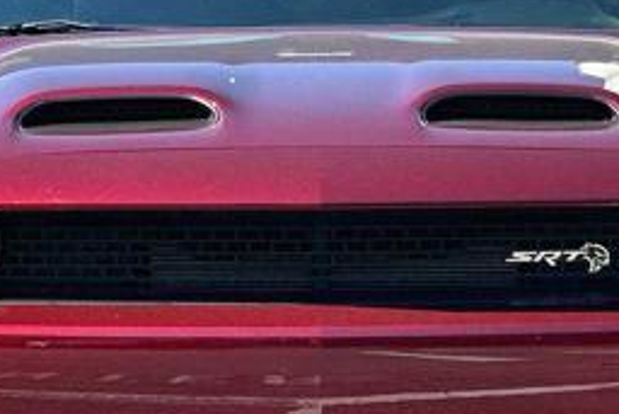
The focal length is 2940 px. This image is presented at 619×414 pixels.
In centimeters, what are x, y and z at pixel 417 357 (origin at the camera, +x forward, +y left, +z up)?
(454, -17, -23)

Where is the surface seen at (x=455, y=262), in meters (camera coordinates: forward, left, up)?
(4.67, -0.23, -0.09)

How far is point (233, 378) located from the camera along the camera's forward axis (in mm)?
4543

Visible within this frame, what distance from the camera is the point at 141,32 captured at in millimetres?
5627

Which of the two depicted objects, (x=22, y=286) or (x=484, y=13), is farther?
(x=484, y=13)

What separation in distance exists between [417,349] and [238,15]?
1464mm

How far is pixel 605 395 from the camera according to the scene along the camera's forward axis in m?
4.58

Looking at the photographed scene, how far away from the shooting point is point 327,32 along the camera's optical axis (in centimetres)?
556

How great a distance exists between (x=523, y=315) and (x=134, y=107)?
0.78 meters

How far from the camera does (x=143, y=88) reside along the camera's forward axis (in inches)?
192

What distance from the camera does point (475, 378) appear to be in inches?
179

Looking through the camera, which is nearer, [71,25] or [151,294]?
[151,294]

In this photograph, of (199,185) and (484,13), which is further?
(484,13)

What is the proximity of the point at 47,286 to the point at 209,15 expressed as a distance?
1253 millimetres

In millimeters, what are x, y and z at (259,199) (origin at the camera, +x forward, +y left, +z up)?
(4591, 78, 11)

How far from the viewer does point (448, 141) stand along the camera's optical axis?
469 cm

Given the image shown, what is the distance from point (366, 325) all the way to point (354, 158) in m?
0.27

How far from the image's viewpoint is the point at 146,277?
4.68m

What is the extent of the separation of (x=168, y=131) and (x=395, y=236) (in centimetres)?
41

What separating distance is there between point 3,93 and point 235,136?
473mm

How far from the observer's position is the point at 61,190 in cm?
465
